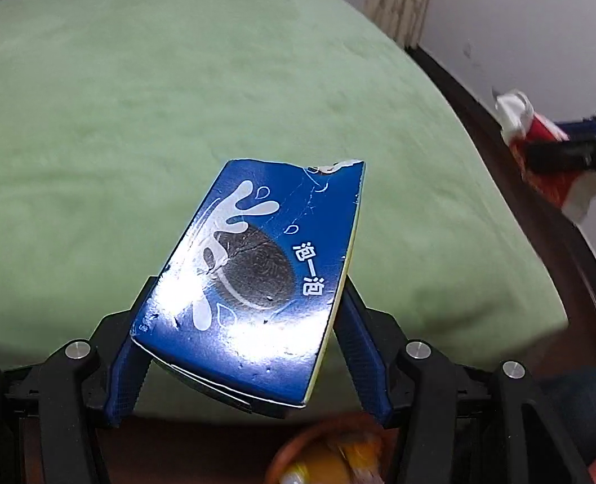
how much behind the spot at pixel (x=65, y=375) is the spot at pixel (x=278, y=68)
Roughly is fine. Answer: 47 cm
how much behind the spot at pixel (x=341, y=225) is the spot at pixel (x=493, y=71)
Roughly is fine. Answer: 145 cm
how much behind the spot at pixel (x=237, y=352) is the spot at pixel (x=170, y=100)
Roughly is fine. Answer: 34 cm
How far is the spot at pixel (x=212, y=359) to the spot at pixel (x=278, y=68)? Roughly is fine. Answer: 55 cm
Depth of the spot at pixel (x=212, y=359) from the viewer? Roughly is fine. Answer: 8 cm
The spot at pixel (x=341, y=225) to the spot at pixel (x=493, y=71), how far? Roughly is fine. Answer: 204 cm
